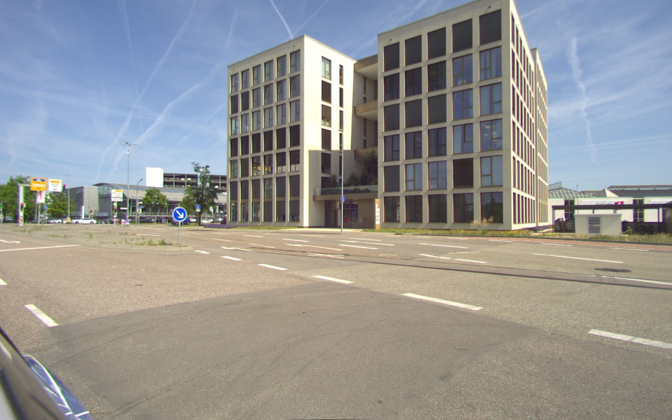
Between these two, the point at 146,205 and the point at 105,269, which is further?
the point at 146,205

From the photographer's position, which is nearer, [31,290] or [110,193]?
[31,290]

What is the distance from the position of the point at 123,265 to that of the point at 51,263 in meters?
3.24

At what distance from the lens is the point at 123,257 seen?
1442cm

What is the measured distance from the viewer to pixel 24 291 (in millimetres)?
7550

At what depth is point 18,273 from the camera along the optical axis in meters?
10.2

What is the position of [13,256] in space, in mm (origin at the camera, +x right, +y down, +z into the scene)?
(-14140, 2061, 15562)

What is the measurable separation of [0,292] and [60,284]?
105 cm

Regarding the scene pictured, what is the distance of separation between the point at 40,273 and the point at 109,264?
6.44 feet

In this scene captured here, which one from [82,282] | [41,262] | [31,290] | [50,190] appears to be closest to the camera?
[31,290]

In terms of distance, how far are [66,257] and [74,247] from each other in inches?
224

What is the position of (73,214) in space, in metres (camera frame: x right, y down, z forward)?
(-55.51, 1.15, 75.35)

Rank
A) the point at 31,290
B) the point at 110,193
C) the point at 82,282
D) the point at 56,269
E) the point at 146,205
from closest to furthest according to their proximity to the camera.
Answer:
the point at 31,290, the point at 82,282, the point at 56,269, the point at 110,193, the point at 146,205

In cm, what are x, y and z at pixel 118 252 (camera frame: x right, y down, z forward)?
(-988, 199, 1623)

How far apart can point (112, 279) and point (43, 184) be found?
180ft

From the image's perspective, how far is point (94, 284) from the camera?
851cm

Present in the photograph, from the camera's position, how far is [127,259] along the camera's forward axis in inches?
532

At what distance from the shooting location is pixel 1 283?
864 centimetres

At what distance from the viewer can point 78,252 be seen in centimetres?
1681

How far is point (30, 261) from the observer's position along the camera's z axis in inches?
532

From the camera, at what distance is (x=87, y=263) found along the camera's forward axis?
12.4m

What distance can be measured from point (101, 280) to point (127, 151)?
6176cm

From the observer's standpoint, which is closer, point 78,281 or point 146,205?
point 78,281
